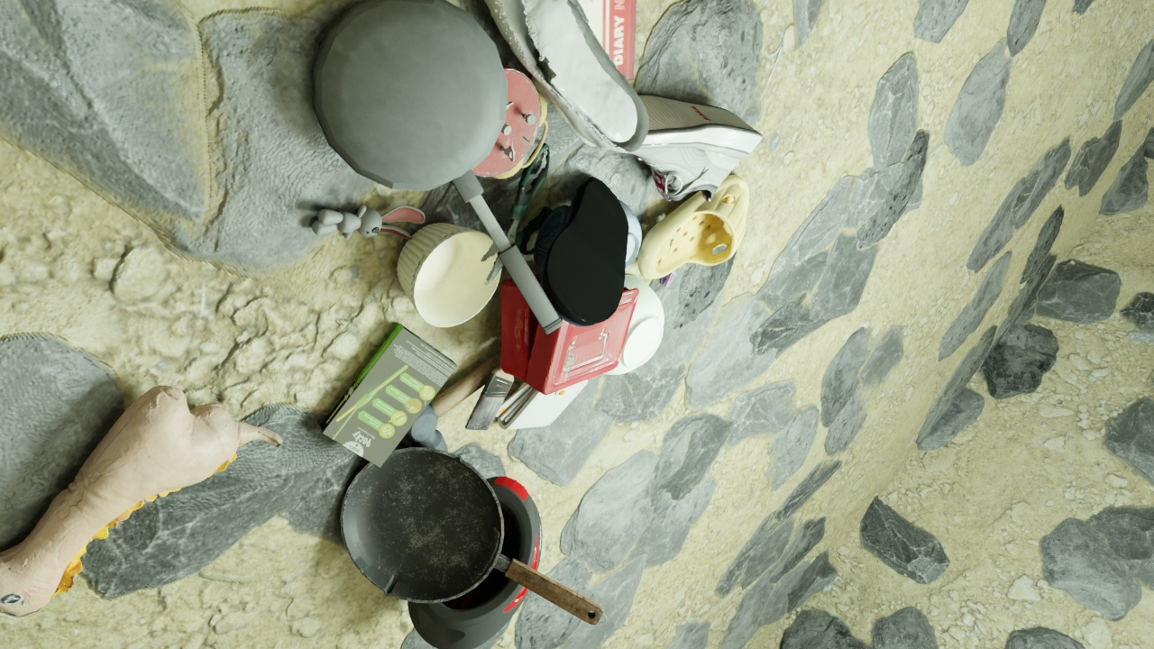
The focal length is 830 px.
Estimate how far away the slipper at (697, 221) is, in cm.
120.6
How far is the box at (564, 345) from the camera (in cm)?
103.9
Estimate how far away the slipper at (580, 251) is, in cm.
97.6
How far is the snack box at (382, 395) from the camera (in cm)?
95.1
